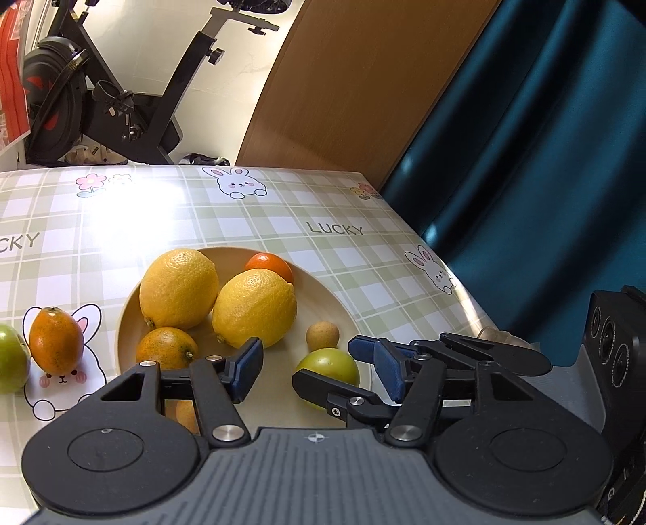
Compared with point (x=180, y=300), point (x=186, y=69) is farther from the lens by 47.8 cm.
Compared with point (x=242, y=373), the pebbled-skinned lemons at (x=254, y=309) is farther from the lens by 8.9 cm.
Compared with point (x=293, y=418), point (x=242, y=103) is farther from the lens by 79.7 cm.
